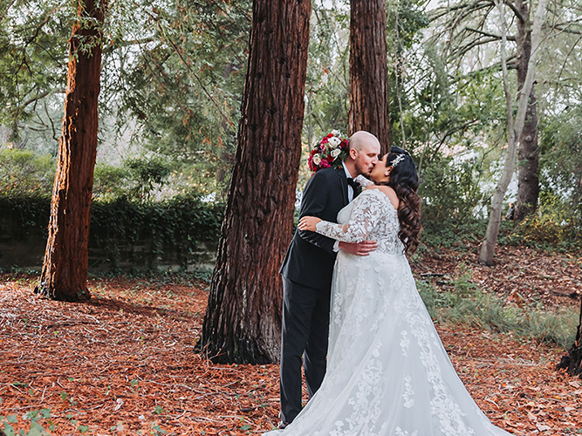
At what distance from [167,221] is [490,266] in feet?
24.5

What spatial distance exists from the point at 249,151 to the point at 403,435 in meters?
2.80

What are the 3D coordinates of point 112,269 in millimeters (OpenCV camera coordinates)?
(-3836, 1100, 11838)

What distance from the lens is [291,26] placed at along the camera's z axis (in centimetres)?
508

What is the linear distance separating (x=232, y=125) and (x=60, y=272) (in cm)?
366

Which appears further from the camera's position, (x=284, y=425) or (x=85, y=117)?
(x=85, y=117)

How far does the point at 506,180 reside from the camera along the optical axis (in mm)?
12846

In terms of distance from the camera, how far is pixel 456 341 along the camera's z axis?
736 cm

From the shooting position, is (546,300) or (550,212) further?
(550,212)

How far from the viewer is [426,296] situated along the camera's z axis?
32.9 ft

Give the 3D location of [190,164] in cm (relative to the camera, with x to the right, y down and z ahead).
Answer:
(-284, -152, 1571)

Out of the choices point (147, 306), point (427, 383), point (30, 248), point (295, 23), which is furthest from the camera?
point (30, 248)

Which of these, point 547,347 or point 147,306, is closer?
point 547,347

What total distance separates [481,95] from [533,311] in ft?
26.8

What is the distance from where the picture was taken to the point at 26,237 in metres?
10.7

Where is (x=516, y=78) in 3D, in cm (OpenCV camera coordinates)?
(668, -415, 1736)

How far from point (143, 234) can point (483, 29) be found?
1113 cm

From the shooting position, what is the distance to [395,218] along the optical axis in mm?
3514

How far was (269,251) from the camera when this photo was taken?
504 centimetres

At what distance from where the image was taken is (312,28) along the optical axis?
11.5 meters

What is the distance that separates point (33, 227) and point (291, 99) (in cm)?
776

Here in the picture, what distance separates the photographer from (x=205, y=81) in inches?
427

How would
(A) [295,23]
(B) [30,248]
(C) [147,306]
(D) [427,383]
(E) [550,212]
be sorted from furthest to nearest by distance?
(E) [550,212] → (B) [30,248] → (C) [147,306] → (A) [295,23] → (D) [427,383]
